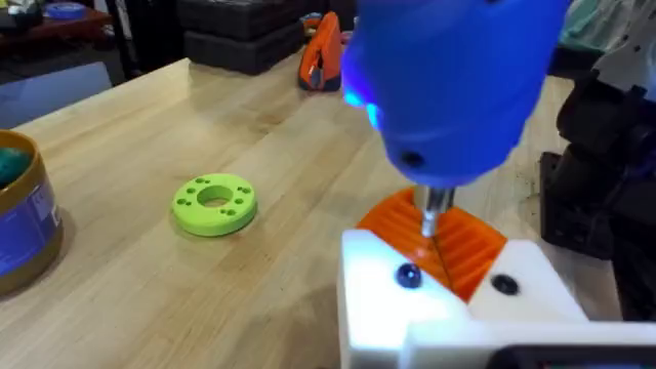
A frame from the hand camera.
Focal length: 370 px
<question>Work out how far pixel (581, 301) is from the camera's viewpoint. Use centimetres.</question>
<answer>About 35.1 centimetres.</answer>
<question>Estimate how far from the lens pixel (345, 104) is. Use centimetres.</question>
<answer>About 65.8 centimetres.</answer>
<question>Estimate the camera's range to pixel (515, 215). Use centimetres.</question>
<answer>About 44.2 centimetres.</answer>
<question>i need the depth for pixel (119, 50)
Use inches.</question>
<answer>About 87.8 inches.</answer>
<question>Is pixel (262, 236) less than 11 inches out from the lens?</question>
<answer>No.</answer>
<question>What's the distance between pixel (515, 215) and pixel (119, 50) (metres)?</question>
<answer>About 2.460 metres.</answer>
